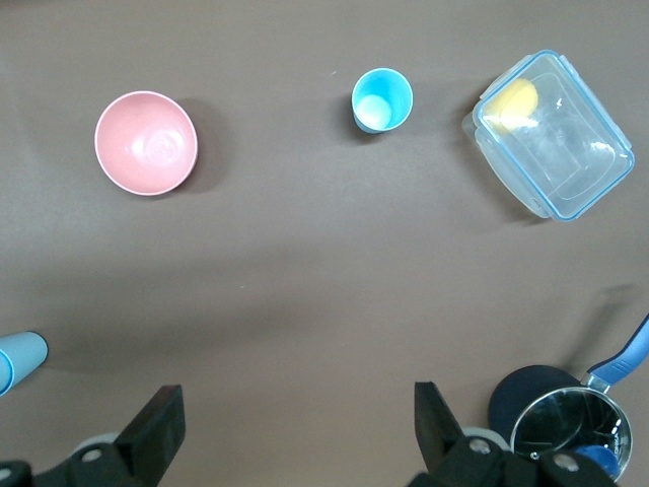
At which pixel can you see a pink bowl, and how far away, in centimeters?
=> <147, 142>, 55.4 centimeters
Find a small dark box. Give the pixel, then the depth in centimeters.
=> no small dark box in this image
How much distance separates the camera from the point at <230, 453> in centimeters? Number only.
=> 62.0
